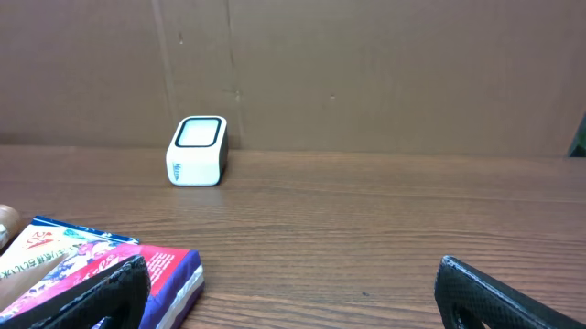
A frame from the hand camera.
How far away from the viewer does point (531, 159) sit? Use a full sentence.
Answer: The distance from the camera to point (531, 159) is 22.9 inches.
Distance from point (402, 161) to point (17, 143)? Use a full sentence.
Answer: A straight line from point (17, 143) to point (402, 161) would be 34.7 inches long.
Which is further into the scene, point (144, 299) or point (171, 128)? Use a full sentence.
Answer: Of point (144, 299) and point (171, 128), the one with the larger depth is point (171, 128).
Is point (17, 143) nearer to the camera than point (370, 165), or the other way round? Use a full sentence.
Answer: Of point (17, 143) and point (370, 165), the one nearer the lens is point (370, 165).
Work out how far point (406, 196) is from the camera's viewpoint. Use a full sentence.
Answer: The z-distance from the camera to point (406, 196) is 18.4 inches.
What's the range from the camera to point (402, 161)? Use a full sentence.
Answer: The depth of point (402, 161) is 22.9 inches.
Between point (406, 196) and point (144, 299), what's the distance? Use a full sentence.
Answer: The 3D distance between point (406, 196) and point (144, 299) comes to 17.3 inches.
